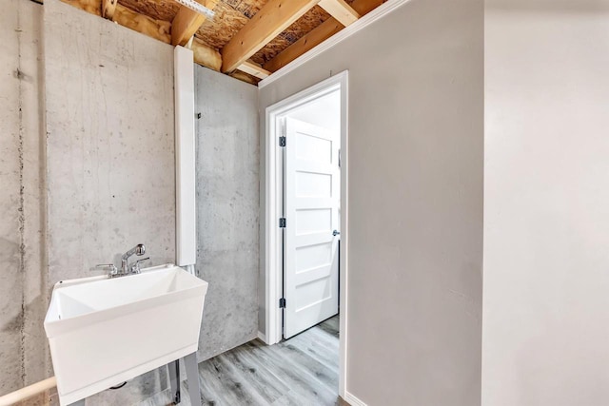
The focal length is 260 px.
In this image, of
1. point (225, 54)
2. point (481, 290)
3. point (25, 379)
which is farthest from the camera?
point (225, 54)

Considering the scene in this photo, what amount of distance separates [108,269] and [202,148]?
1.02 meters

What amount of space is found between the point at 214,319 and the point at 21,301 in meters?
1.15

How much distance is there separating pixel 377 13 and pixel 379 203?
1.08m

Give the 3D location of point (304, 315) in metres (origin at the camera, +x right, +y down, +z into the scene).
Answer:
(0.00, 1.11, 2.56)

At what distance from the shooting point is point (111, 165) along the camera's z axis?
63.1 inches

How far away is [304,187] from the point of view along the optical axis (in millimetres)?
2510

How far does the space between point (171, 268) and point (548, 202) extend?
2120 millimetres

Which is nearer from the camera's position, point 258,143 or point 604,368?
point 604,368

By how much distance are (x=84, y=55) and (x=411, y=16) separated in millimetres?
1856

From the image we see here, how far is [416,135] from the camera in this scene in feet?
4.39

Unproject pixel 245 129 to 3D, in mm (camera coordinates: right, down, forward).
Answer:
(-520, -651, 2297)

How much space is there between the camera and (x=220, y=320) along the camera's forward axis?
2156mm

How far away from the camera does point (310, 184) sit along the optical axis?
258 cm

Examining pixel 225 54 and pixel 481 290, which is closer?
pixel 481 290

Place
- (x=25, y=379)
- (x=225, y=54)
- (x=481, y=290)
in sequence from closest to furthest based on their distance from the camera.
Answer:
(x=481, y=290), (x=25, y=379), (x=225, y=54)

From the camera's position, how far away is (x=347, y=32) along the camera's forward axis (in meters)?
1.63

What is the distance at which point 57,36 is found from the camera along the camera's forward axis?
1.43 meters

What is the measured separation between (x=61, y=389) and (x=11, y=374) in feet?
2.21

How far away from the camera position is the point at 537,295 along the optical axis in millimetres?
1172

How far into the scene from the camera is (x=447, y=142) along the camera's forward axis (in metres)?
1.23

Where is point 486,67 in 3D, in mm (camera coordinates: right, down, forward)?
(784, -585, 1111)

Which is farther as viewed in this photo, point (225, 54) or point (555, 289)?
point (225, 54)
